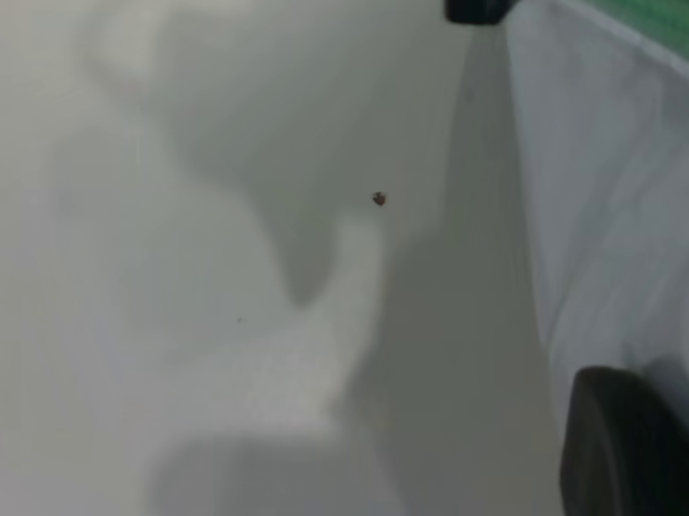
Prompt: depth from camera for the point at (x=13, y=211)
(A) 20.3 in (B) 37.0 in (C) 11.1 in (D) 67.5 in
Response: C

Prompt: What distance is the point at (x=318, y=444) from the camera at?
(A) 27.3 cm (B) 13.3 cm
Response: A

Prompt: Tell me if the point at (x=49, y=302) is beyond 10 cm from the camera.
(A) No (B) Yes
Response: B

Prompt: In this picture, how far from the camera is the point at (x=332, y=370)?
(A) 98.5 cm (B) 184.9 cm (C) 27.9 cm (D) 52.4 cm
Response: C

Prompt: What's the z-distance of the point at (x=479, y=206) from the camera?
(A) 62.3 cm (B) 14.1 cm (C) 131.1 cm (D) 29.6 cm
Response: D

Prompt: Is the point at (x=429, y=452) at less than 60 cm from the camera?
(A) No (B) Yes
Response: B

